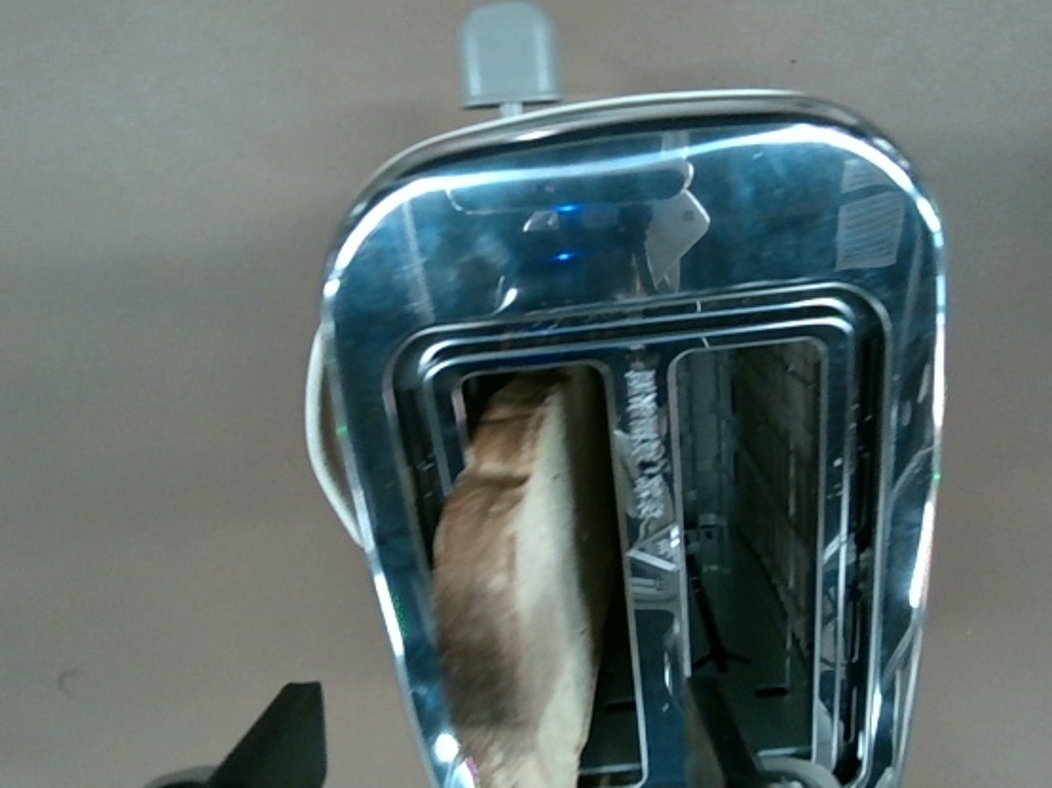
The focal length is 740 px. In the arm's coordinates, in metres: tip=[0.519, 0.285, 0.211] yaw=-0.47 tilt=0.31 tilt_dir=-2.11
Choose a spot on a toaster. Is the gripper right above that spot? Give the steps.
Toaster: pixel (722, 253)
Spot straight below the gripper: (506, 705)
Offset right in the image ≈ 0.048 m
Offset up in the image ≈ 0.093 m
Image right, in the arm's axes = (cos(yaw), sin(yaw)) = (cos(-0.47), sin(-0.47)) = (0.892, -0.453)
Image up, in the arm's axes = (-sin(yaw), cos(yaw)) = (0.453, 0.892)
Move = offset right × image right + offset up × image up = 0.048 × (0.892, -0.453) + 0.093 × (0.453, 0.892) = (0.085, 0.061) m
Goal = tip + move = (0.519, 0.285) + (0.085, 0.061) = (0.604, 0.346) m
Length of the move = √(0.085² + 0.061²) = 0.105 m
Lined up (within 0.02 m)? 0.105 ≥ 0.02, so no
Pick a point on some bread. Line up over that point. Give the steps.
Bread: pixel (528, 562)
Spot straight below the gripper: (506, 705)
Offset right in the image ≈ 0.005 m
Offset up in the image ≈ 0.030 m
Image right, in the arm's axes = (cos(yaw), sin(yaw)) = (cos(-0.47), sin(-0.47)) = (0.892, -0.453)
Image up, in the arm's axes = (-sin(yaw), cos(yaw)) = (0.453, 0.892)
Move = offset right × image right + offset up × image up = 0.005 × (0.892, -0.453) + 0.030 × (0.453, 0.892) = (0.018, 0.024) m
Goal = tip + move = (0.519, 0.285) + (0.018, 0.024) = (0.537, 0.309) m
Length of the move = √(0.018² + 0.024²) = 0.030 m
Lined up before the move (within 0.02 m)? 0.030 ≥ 0.02, so no
